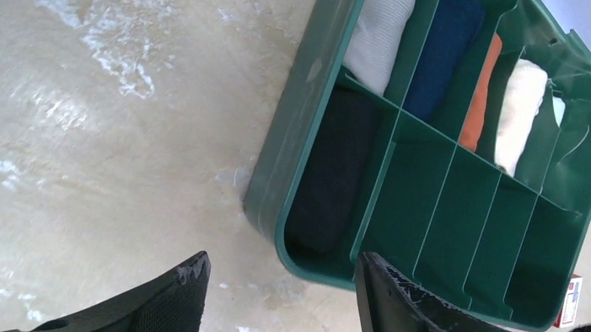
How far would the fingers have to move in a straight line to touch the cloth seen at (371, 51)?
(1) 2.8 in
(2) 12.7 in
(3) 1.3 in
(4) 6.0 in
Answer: (4)
